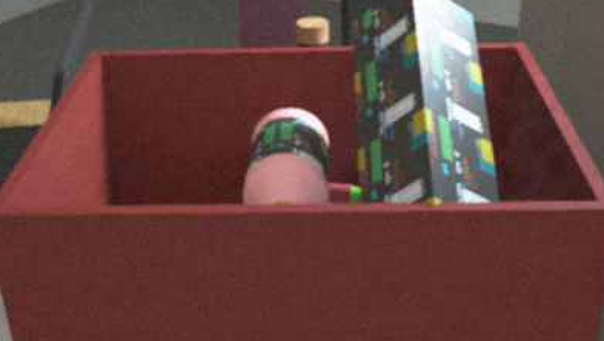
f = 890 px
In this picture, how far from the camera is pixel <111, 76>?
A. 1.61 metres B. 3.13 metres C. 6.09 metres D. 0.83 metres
D
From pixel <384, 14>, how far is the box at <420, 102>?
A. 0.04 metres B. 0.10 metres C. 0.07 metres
B
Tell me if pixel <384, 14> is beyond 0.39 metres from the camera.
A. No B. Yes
B
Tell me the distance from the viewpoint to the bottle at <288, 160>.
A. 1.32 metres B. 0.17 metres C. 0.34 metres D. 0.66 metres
D
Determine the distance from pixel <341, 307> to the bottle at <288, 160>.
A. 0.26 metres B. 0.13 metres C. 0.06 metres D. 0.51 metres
B
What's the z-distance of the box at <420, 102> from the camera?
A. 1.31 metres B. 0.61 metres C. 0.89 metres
B
